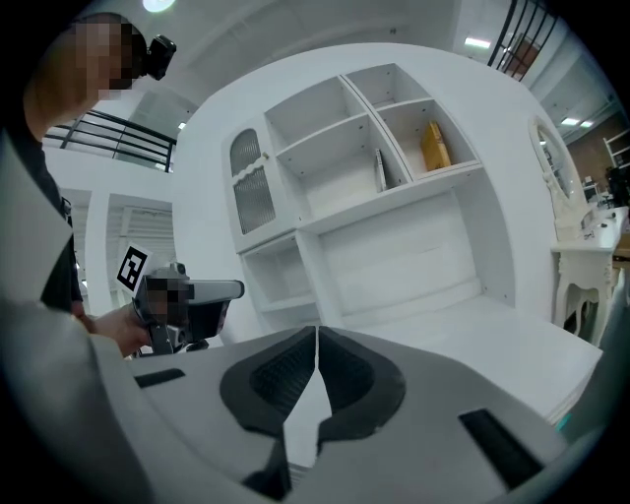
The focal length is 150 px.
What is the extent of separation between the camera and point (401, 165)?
1.296 ft

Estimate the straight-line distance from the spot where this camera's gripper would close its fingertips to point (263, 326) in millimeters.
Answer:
589

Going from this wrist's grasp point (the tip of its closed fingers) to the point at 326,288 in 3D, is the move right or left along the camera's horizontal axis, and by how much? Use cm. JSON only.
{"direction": "right", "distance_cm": 4.8}

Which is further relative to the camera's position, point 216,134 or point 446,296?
point 216,134

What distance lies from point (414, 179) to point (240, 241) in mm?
677

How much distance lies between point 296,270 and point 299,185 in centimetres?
44.5

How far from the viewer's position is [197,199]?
3.645 feet

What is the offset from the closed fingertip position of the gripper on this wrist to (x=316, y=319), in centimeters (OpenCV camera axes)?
(0.7, 30.6, 64.0)

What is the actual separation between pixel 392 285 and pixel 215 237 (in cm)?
121.1

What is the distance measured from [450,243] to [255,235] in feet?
2.792

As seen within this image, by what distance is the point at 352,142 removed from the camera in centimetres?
56.2

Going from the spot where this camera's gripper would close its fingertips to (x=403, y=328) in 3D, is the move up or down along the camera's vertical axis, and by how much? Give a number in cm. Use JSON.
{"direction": "down", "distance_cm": 26.5}

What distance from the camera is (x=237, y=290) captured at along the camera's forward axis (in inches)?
7.12

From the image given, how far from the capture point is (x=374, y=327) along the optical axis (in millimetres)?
620

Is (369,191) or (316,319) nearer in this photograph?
(369,191)

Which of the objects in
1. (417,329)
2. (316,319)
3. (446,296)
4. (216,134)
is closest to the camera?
(417,329)

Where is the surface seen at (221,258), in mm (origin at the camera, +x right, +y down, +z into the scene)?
(-688, 49, 976)

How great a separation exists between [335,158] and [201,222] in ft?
3.870

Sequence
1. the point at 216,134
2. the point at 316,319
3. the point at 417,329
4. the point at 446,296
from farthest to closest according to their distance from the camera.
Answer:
1. the point at 216,134
2. the point at 316,319
3. the point at 446,296
4. the point at 417,329

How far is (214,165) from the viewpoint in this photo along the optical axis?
1.020 m

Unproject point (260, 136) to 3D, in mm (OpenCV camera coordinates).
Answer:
(-252, -521, 547)

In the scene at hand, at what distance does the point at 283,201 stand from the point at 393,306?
65.5 centimetres

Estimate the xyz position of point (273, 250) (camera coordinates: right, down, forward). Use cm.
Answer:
(-20.0, -0.6, 67.0)

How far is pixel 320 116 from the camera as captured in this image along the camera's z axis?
2.181ft

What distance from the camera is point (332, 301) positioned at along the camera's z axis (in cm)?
61.5

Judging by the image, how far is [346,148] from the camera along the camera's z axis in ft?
1.954

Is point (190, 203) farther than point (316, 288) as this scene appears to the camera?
Yes
